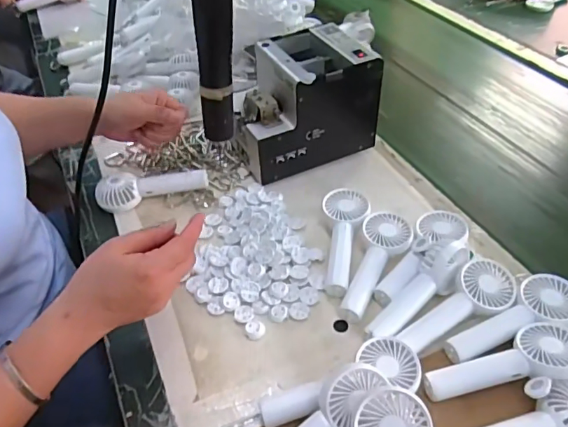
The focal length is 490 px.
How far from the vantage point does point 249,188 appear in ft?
2.128

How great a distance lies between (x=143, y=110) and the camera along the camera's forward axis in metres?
0.594

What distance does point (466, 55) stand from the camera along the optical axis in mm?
959

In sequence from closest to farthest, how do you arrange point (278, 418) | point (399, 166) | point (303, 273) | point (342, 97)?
1. point (278, 418)
2. point (303, 273)
3. point (342, 97)
4. point (399, 166)

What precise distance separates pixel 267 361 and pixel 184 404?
0.282 feet

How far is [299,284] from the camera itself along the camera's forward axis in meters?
0.529

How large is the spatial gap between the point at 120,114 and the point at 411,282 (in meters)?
0.394

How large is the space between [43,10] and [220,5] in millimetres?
876

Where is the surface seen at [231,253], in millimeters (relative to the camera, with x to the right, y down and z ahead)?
(-60, 46, 558)

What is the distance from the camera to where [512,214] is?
2.139 feet

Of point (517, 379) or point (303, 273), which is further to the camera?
point (303, 273)

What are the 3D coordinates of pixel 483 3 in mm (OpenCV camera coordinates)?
(474, -497, 1152)

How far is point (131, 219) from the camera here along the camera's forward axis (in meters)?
0.620

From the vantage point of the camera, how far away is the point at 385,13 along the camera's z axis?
3.560ft

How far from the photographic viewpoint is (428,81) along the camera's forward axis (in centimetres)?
88.0

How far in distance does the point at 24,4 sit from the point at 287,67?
840 millimetres

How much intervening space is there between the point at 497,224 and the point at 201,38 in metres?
0.445

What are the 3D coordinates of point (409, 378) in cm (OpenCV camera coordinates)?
(10.8, 14.2, 42.1)

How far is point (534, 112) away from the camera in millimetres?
800

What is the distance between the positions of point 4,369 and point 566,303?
0.511 m

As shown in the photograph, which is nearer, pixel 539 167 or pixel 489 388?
pixel 489 388

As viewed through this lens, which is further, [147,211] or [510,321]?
[147,211]

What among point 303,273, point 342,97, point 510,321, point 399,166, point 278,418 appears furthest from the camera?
point 399,166
